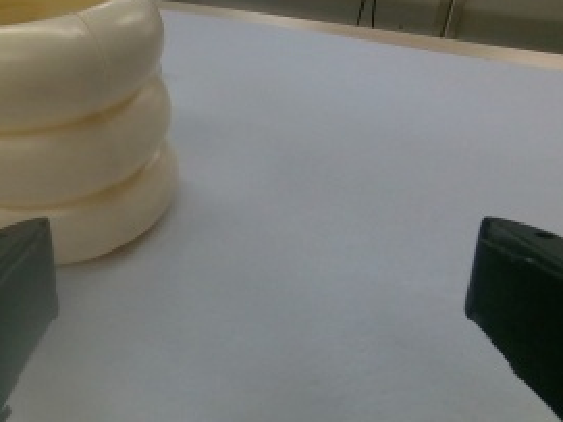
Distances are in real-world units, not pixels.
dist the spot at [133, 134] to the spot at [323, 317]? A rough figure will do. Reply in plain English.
Close to 10 centimetres.
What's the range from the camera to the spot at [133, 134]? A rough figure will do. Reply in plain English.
Its depth is about 16 centimetres.
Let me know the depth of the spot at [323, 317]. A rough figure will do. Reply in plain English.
Roughly 17 centimetres.
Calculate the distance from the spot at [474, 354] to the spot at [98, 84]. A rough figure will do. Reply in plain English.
Roughly 16 centimetres in a straight line.
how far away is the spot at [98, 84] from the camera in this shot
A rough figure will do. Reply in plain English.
It's about 14 centimetres away.
